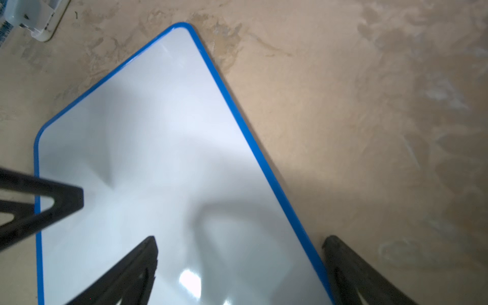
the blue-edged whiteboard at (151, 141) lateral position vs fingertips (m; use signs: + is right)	-0.082
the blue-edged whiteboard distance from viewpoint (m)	0.153
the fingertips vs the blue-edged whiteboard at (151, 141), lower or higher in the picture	lower
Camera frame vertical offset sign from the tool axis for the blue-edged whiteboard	up
